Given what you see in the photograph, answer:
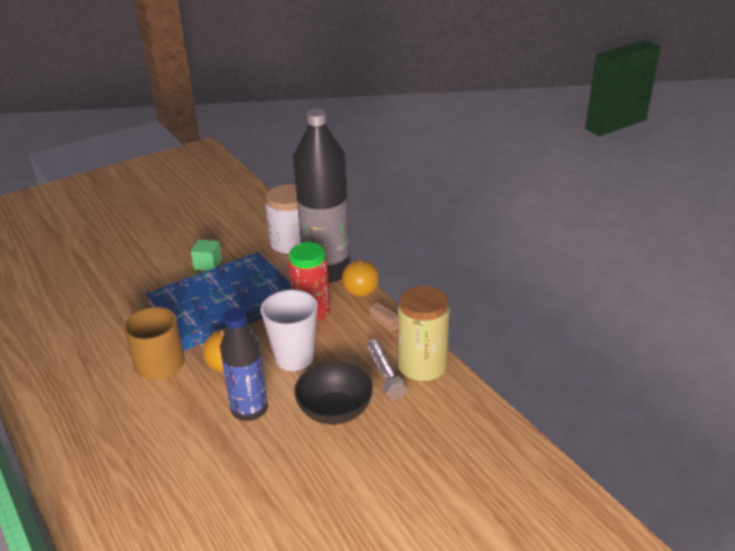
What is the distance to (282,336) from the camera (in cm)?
125.4

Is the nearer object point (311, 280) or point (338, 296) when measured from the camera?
point (311, 280)

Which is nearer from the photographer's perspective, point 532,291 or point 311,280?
point 311,280

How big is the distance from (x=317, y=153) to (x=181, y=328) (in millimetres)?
363

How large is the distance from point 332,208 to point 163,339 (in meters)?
0.36

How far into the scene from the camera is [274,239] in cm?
155.7

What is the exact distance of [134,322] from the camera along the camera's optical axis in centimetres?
130.5

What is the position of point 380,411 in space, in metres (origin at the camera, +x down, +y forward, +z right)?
(0.203, 1.229, 0.019)

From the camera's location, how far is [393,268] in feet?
9.78

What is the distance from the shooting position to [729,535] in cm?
201.4

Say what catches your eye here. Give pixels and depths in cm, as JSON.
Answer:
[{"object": "bottle", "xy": [322, 193], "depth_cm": 138.5}, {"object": "jar", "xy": [423, 332], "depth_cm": 121.4}, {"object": "cube", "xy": [206, 255], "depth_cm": 151.4}, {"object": "bowl", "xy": [334, 393], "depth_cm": 125.6}]

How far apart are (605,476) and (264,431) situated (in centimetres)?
129.4

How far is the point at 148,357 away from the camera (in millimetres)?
1271

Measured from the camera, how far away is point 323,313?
1394 millimetres

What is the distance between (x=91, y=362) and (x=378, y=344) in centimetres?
46.2

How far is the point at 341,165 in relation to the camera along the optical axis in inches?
54.25

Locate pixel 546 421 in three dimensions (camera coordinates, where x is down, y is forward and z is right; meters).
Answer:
(0.421, 2.348, 0.514)
